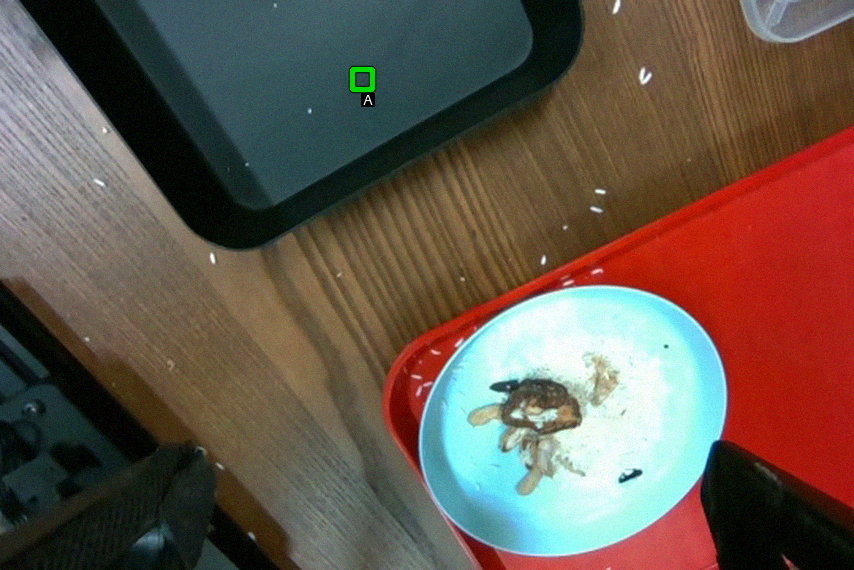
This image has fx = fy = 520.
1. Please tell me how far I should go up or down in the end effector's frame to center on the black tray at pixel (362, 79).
0.053 m up
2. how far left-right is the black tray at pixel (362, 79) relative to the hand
0.045 m left
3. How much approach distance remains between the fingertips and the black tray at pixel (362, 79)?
0.189 m
